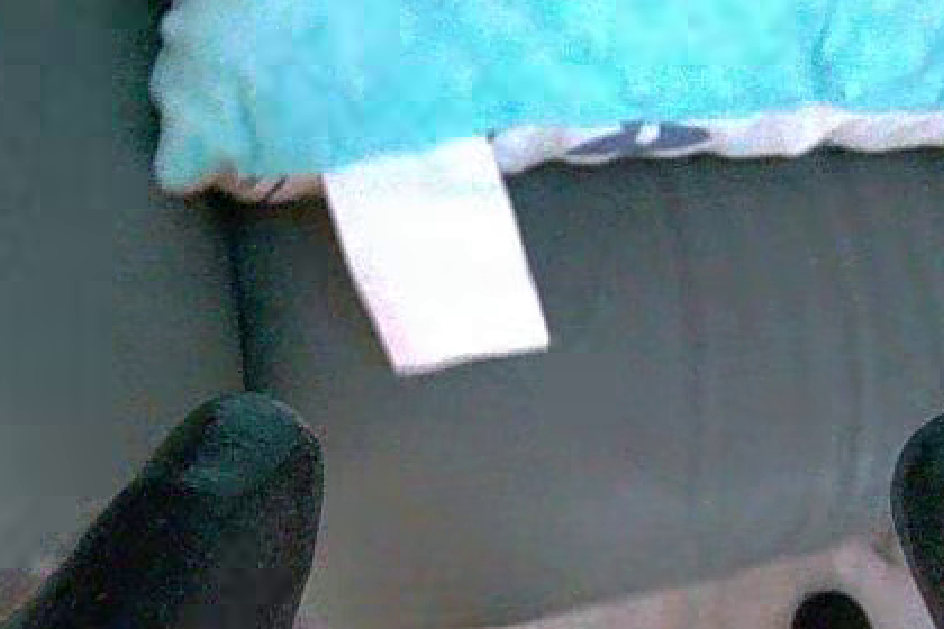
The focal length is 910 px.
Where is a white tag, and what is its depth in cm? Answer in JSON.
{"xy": [425, 225], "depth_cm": 24.2}
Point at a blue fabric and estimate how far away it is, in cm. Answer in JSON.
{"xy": [380, 1], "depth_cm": 21.6}
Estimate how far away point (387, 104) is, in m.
0.225
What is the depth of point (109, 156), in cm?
21.4
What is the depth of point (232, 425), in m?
0.091
